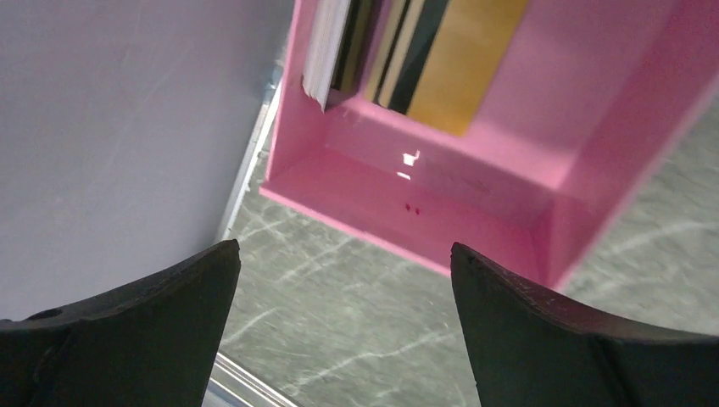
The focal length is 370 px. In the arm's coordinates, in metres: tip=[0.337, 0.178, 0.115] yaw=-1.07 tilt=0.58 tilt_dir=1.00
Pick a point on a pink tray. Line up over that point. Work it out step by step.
Pink tray: at (517, 190)
Going straight down, the gripper lands at: (373, 207)
Offset right in the image ≈ 0.073 m
Offset up in the image ≈ 0.001 m
Image right, in the arm's axes = (cos(yaw), sin(yaw)) = (cos(-1.07), sin(-1.07)) = (0.480, -0.877)
Image up, in the arm's axes = (-sin(yaw), cos(yaw)) = (0.877, 0.480)
Move = offset right * image right + offset up * image up = 0.073 * (0.480, -0.877) + 0.001 * (0.877, 0.480) = (0.036, -0.064) m
Target = tip + move = (0.337, 0.178) + (0.036, -0.064) = (0.373, 0.114) m
Distance to move = sqrt(0.036^2 + (-0.064)^2) = 0.073 m
Lined up already (within 0.02 m)? 0.073 >= 0.02, so no
